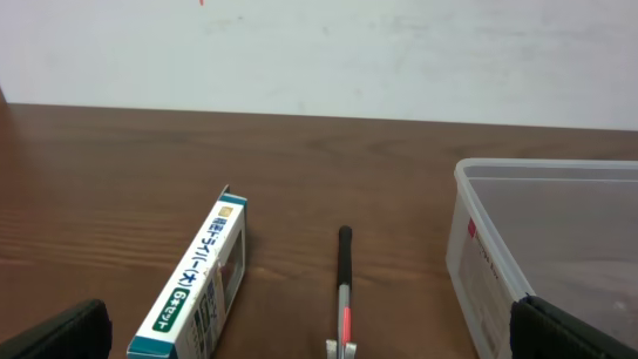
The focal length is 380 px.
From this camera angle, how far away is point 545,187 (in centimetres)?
29.7

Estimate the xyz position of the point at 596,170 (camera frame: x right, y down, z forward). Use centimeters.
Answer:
(21.6, -0.7, 29.2)

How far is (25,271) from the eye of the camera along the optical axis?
0.326 metres

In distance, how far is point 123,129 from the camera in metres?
0.568

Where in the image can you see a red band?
(346, 324)

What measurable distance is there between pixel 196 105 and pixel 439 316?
0.490m

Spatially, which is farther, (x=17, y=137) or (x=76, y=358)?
(x=17, y=137)

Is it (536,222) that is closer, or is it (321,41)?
(536,222)

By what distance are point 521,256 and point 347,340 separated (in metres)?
0.197

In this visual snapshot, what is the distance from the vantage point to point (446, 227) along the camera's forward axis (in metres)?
0.387

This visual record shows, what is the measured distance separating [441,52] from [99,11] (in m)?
0.493

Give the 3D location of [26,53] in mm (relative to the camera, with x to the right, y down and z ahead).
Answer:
(-454, -196, 591)

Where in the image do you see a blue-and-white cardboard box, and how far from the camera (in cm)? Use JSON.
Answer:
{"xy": [198, 293], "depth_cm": 21.6}

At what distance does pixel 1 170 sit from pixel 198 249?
38.5 centimetres

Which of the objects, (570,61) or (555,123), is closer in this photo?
(570,61)

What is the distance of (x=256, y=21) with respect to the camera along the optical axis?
535mm

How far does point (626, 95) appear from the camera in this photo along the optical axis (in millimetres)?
552

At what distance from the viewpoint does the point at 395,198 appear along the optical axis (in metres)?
0.429

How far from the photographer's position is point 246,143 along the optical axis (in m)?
0.535
